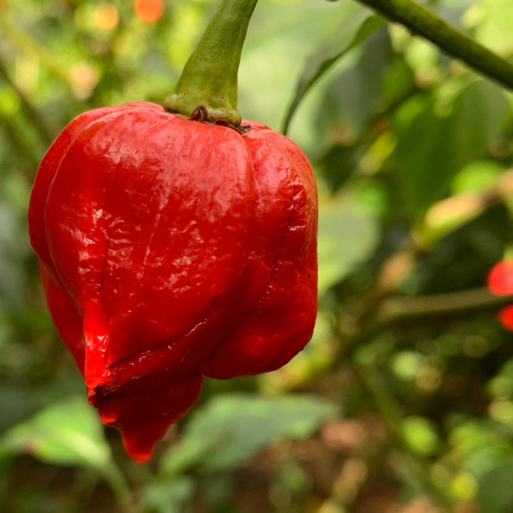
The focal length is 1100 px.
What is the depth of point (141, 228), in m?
0.183
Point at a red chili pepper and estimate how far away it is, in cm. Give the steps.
Pixel: (172, 256)
Opposite edges: (146, 458), (174, 114)
Size in the image = √((174 - 146)² + (458 - 114)²) = 345 px
Real size ≈ 5.8 cm
Distance from the camera = focal length × real size / size in the image = 1100 × 5.8 / 345 = 18.5 cm
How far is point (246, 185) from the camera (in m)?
0.183
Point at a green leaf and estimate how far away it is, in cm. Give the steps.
Pixel: (243, 429)
Opposite edges: (165, 455), (330, 402)
Size in the image = √((330 - 165)² + (455 - 402)²) = 173 px
Real size ≈ 5.0 cm
Distance from the camera = focal length × real size / size in the image = 1100 × 5.0 / 173 = 31.8 cm
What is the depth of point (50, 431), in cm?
30.1
